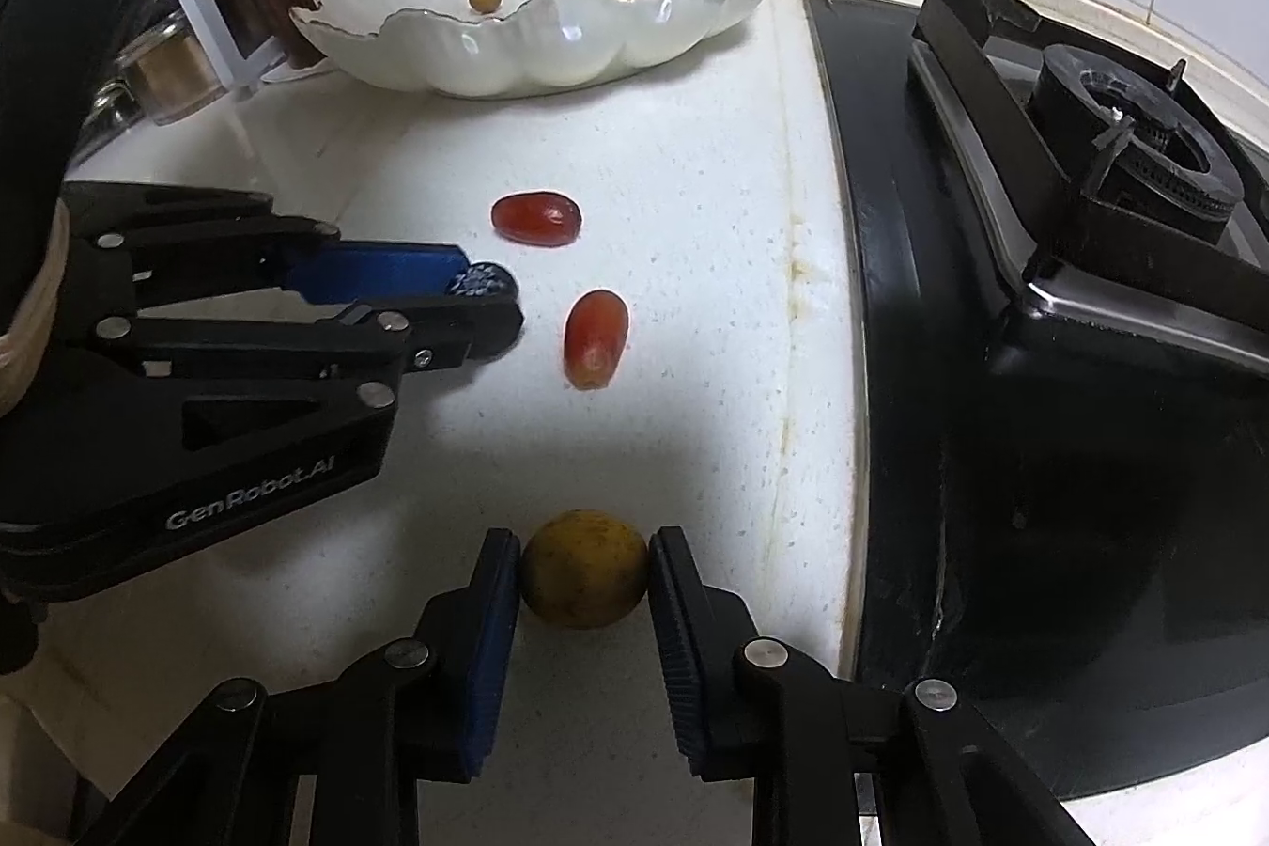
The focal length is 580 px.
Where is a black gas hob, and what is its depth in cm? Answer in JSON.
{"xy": [1046, 235], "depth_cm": 13.1}
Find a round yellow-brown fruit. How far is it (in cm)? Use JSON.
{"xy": [582, 574], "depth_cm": 10.9}
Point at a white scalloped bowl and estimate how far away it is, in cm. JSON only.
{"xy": [399, 27], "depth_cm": 19.1}
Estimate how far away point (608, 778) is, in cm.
10.7
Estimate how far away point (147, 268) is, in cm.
10.7
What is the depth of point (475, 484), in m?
0.15
